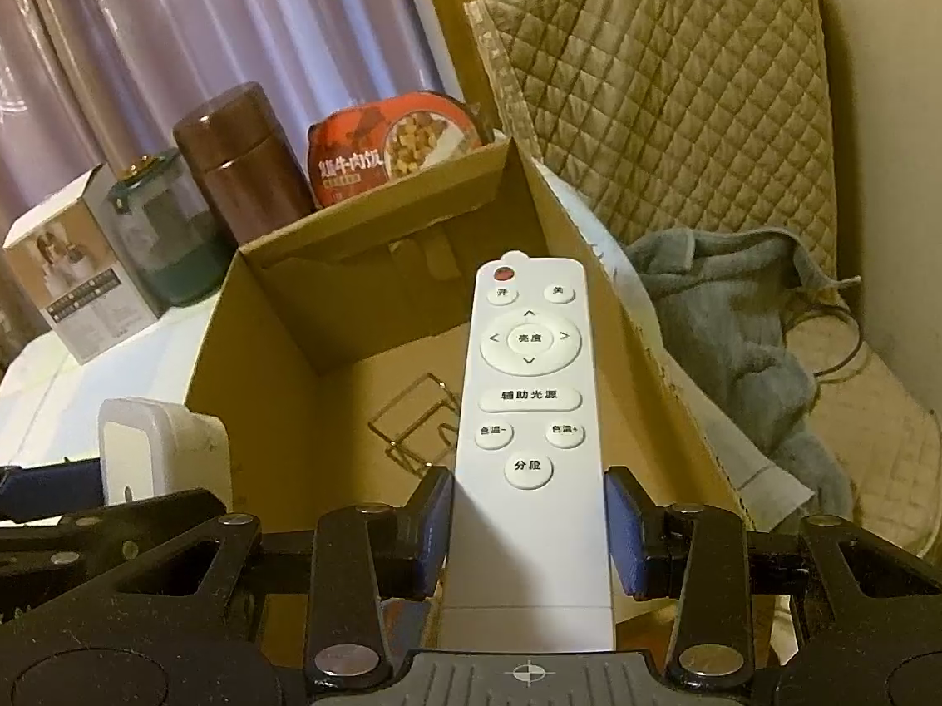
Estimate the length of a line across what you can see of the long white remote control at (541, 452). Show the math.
True size ≈ 3.4 cm
Opposite edges: (456, 452), (601, 452)
Apparent size = 601 − 456 = 145 px
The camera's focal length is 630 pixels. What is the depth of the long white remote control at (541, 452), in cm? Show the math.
Distance from the camera = focal length × true size / apparent size = 630 × 3.4 / 145 = 14.8 cm
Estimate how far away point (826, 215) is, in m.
0.78
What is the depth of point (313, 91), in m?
1.39
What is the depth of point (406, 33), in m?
1.37
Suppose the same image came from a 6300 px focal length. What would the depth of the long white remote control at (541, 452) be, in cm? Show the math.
Distance from the camera = focal length × true size / apparent size = 6300 × 3.4 / 145 = 147.7 cm
